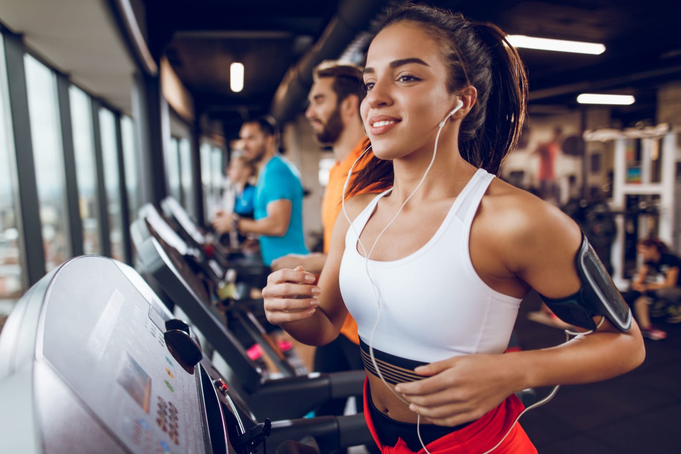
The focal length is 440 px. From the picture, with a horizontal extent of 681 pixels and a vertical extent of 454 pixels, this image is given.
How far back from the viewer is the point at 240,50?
6.95m

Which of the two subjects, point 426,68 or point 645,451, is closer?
point 426,68

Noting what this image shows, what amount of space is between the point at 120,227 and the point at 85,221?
3.93 ft

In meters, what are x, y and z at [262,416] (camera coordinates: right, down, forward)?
(-0.25, 0.60, 1.40)

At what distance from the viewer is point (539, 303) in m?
5.76

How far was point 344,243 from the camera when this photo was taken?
1072 mm

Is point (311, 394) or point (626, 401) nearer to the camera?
point (311, 394)

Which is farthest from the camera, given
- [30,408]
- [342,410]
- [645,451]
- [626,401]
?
[626,401]

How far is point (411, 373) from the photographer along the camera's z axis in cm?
83

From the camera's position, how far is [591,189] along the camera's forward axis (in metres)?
11.2

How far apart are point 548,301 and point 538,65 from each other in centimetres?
792

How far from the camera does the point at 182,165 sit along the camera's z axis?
11500mm

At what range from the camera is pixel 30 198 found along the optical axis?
9.07ft

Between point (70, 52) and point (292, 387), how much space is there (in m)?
3.28

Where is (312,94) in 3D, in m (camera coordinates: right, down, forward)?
(-0.15, -0.68, 2.26)

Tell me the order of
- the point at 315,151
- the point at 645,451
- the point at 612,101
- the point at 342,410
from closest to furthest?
the point at 342,410
the point at 645,451
the point at 612,101
the point at 315,151

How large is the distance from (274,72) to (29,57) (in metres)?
5.66

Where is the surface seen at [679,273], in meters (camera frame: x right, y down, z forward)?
(3.69, 0.51, 4.77)

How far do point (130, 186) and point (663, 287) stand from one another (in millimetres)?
6812

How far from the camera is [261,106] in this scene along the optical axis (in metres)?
12.1

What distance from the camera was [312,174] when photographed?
11.3 meters

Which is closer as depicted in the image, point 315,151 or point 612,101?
point 612,101

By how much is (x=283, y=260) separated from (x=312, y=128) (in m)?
9.76
